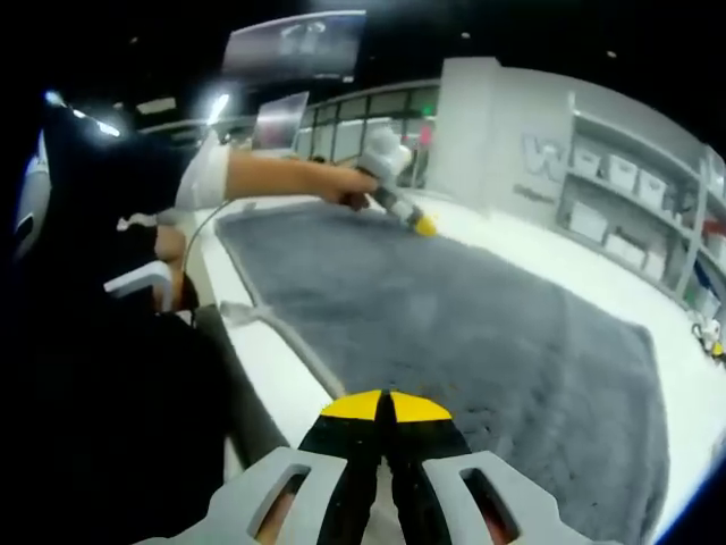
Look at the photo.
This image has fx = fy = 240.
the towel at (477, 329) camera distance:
18 centimeters
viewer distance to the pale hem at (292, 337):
15 centimeters
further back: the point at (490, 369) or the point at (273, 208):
the point at (273, 208)
